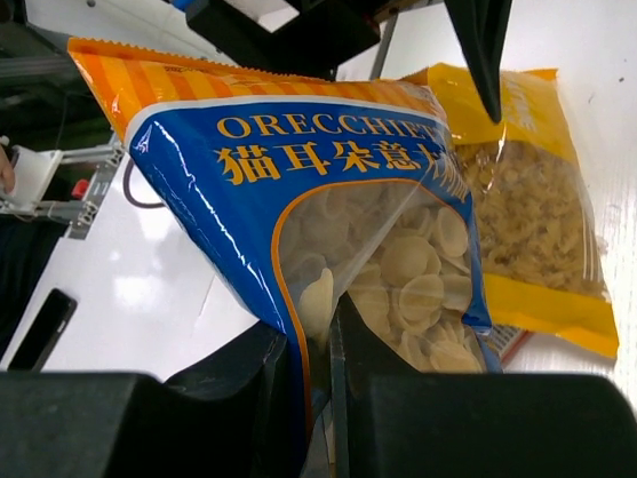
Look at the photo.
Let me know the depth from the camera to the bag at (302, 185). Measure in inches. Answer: approximately 5.3 in
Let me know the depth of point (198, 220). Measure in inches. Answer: approximately 4.8 in
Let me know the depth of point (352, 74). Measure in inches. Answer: approximately 23.6 in
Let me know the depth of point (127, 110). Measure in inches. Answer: approximately 5.2 in
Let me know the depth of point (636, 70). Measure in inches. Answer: approximately 15.8 in
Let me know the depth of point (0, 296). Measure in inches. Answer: approximately 38.0 in
